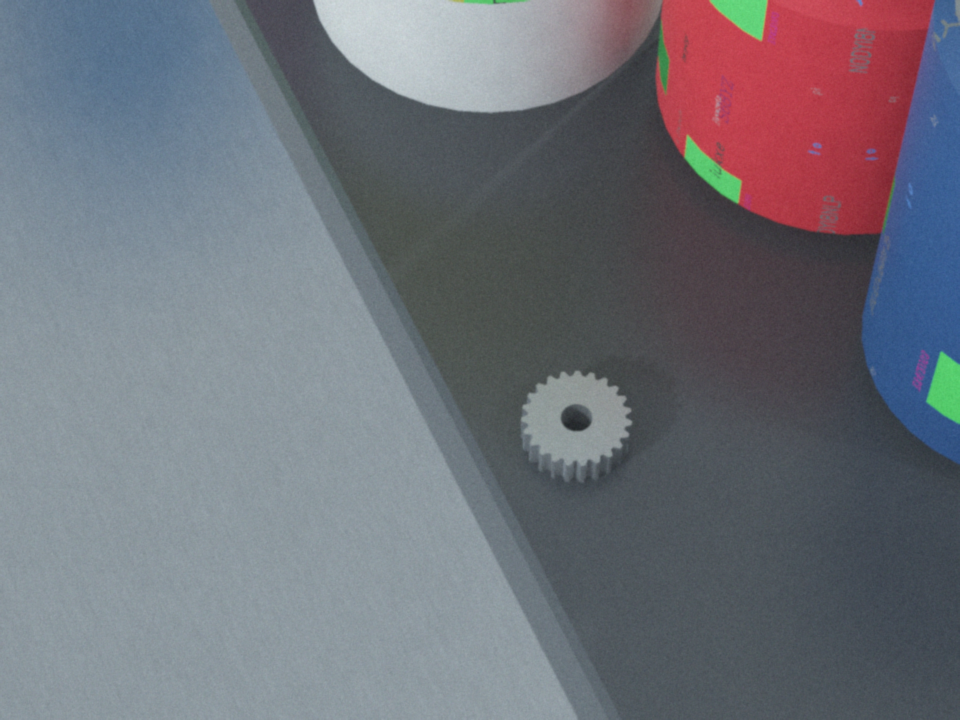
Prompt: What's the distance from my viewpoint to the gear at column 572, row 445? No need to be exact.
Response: 55 cm

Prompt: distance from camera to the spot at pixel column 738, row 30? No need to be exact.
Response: 54 cm

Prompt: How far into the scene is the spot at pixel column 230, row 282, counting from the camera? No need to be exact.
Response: 139 cm

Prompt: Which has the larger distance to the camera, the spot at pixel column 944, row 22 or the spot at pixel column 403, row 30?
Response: The spot at pixel column 403, row 30

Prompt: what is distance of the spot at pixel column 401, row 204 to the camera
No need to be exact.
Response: 59 cm

